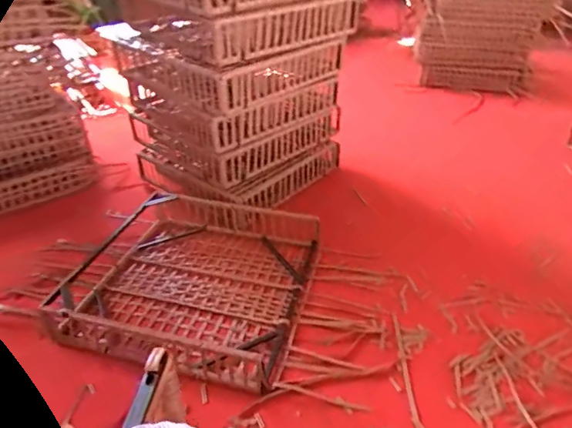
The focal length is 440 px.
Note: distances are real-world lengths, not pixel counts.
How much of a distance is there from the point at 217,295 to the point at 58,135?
3.837 feet

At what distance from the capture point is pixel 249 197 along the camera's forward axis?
5.506 ft

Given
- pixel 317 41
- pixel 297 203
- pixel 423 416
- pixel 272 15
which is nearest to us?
pixel 423 416

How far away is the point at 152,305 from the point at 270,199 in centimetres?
66.9

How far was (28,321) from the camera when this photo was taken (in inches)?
49.37

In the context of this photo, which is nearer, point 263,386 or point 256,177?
point 263,386

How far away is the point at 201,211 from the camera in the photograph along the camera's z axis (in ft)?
5.44

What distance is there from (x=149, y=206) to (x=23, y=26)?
33.11 inches

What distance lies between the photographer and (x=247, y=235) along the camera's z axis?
1.61m

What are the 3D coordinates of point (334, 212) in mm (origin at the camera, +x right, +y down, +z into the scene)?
(206, -5, 1890)

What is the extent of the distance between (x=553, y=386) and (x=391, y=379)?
399 mm

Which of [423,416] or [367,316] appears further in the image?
[367,316]

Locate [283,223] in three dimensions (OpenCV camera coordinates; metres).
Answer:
(-0.010, 0.035, 1.619)

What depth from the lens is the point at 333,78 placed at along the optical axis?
1.82 meters

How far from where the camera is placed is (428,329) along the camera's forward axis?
125.4cm

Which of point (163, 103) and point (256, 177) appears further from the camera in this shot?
point (163, 103)

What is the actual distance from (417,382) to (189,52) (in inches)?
47.96

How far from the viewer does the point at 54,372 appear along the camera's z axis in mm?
1223

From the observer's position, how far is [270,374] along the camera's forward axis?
1128 millimetres

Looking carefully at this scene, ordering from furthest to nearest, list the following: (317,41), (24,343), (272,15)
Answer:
(317,41)
(272,15)
(24,343)

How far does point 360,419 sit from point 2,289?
1120mm

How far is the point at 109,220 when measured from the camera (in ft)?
5.77

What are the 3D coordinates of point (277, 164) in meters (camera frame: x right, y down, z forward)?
(-0.033, -0.200, 1.782)
